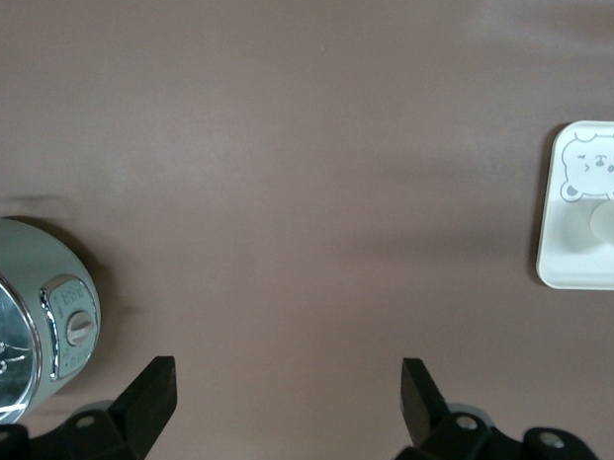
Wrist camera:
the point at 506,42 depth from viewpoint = 47.3 cm
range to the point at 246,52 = 48.1 cm
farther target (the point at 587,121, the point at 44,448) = The point at 587,121
